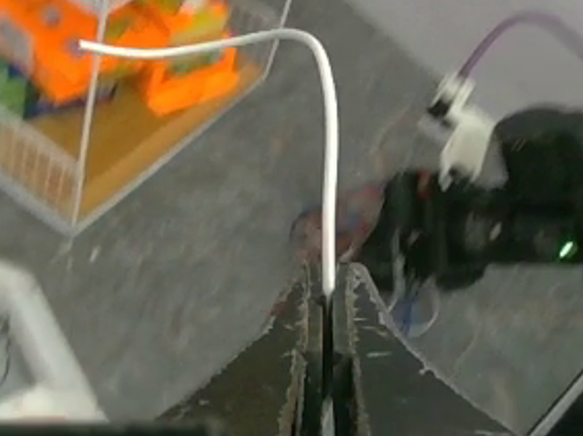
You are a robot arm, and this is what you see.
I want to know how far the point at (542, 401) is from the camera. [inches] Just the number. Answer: 28.6
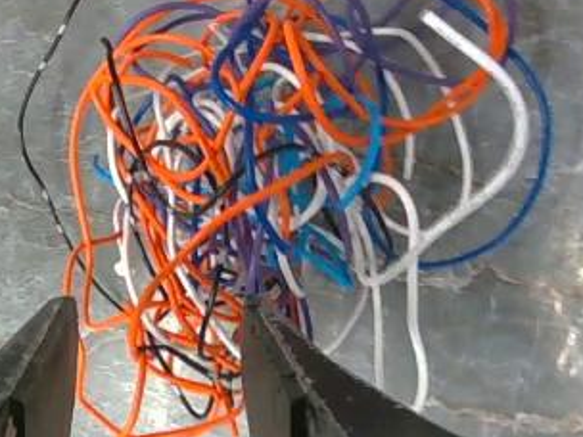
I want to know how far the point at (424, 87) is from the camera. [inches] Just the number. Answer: 8.5
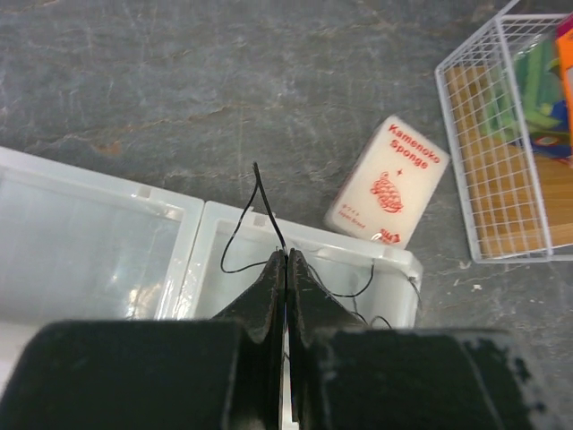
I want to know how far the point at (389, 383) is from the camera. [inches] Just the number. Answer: 1.2
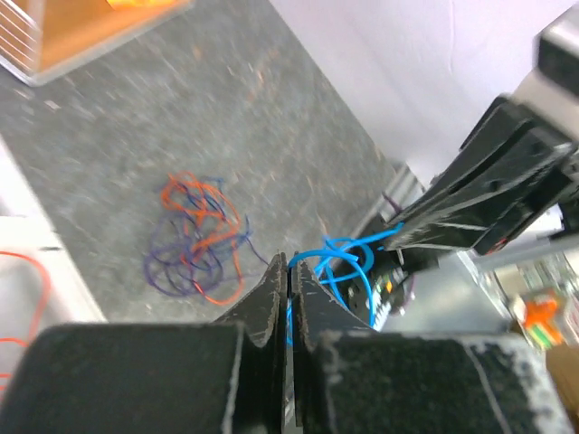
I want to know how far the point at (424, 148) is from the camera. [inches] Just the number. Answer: 29.2
